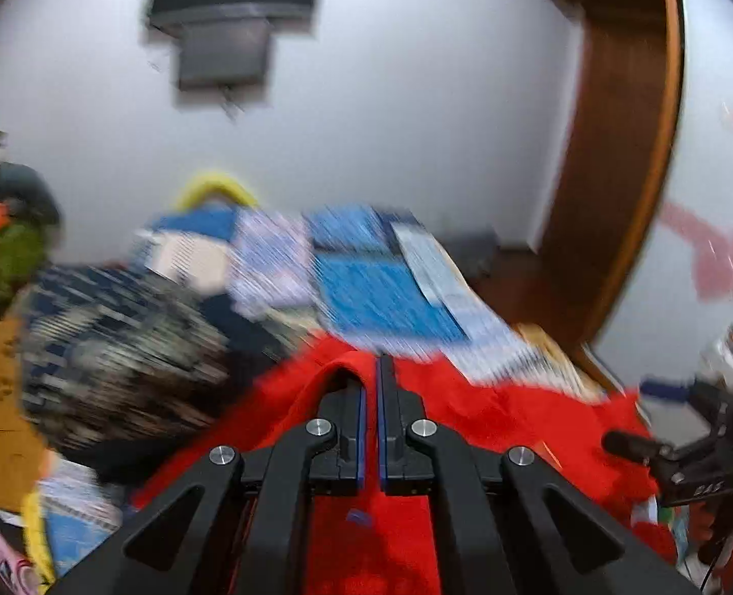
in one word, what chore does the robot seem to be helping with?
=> laundry
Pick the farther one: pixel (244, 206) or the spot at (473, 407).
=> pixel (244, 206)
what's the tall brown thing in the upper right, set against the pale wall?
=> a wooden door
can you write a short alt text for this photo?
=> a black gripper reaches into bright red fabric next to a heap of patterned cloth.
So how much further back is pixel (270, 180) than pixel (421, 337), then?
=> 73.3cm
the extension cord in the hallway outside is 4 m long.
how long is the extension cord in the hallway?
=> it's 4 m long.
